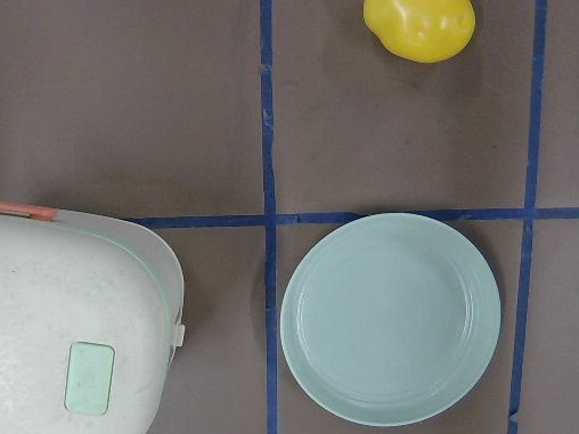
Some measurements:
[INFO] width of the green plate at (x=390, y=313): 20.2 centimetres
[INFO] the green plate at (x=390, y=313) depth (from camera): 49.2 centimetres
